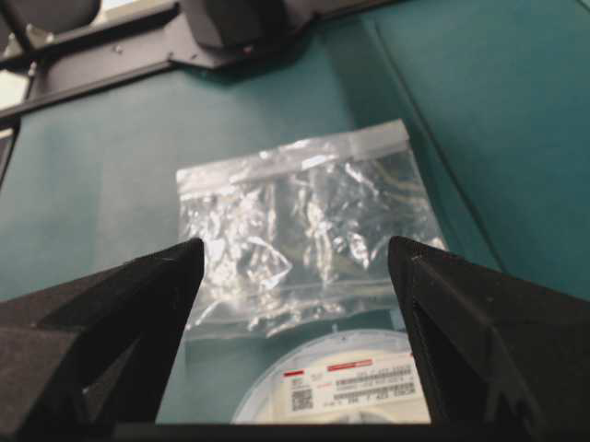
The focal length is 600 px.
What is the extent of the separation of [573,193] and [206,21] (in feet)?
1.483

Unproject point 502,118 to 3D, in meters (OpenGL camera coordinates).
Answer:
(0.195, 0.102, -0.551)

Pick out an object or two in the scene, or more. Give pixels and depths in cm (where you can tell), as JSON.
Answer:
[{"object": "round white labelled reel", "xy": [341, 388], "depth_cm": 40.0}, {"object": "crinkly transparent zip bag", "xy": [309, 226]}, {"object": "teal tabletop", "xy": [92, 166], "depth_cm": 65.3}]

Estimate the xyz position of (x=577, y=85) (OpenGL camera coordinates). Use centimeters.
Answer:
(26.7, 13.5, -55.7)

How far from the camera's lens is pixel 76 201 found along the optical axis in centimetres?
61.9

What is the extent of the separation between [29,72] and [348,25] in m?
0.451

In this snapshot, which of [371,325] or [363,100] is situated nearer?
[371,325]

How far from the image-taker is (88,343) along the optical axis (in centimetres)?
9.9

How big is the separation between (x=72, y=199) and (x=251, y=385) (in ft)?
1.026

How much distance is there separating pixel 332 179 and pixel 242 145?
12.0 centimetres

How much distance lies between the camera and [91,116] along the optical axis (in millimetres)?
723

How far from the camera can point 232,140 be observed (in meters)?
0.624

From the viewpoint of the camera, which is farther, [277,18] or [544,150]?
[277,18]

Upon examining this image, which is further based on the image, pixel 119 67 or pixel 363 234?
pixel 119 67

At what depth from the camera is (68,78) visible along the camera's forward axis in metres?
0.808

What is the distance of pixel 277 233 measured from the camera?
51.5cm

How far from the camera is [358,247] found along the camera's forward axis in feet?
1.585

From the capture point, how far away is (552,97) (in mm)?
554
